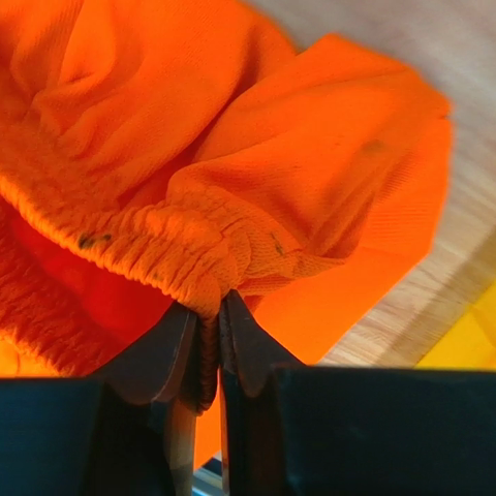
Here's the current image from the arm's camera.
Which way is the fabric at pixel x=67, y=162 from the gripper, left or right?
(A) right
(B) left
B

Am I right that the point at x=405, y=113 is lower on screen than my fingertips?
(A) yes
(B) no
B

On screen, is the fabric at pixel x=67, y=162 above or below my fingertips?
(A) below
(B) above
B

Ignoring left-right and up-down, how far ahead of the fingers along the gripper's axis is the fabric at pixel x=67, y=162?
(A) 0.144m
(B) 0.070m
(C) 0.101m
B

